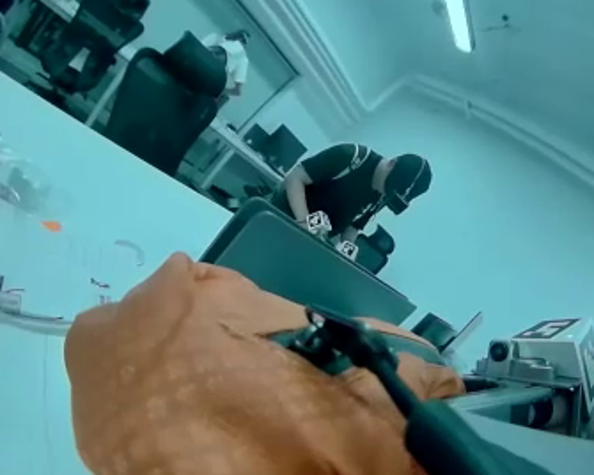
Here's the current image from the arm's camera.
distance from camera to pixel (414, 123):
281 centimeters
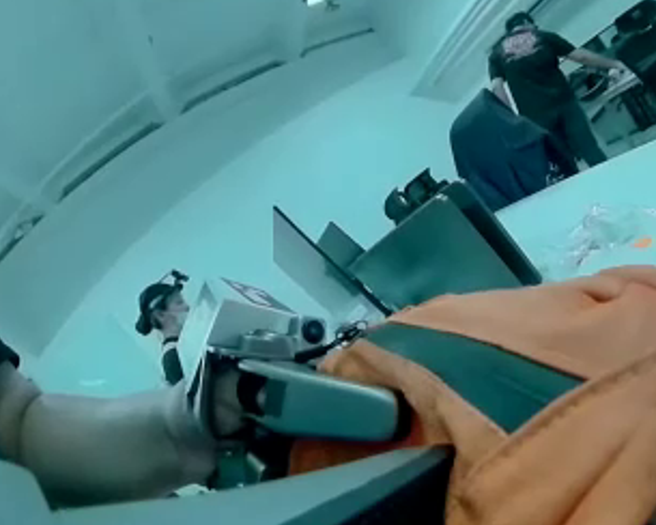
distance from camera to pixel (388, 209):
216 centimeters
